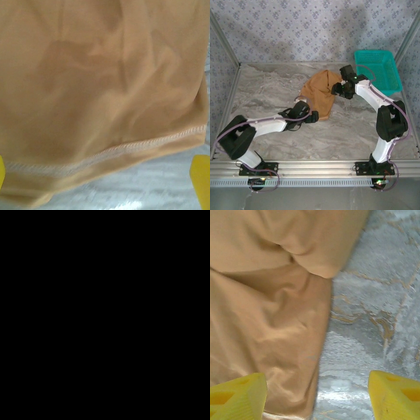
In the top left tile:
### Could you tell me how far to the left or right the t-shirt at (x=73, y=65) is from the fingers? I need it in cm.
Left by 2 cm

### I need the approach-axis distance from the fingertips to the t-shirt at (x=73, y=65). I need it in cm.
Approximately 7 cm

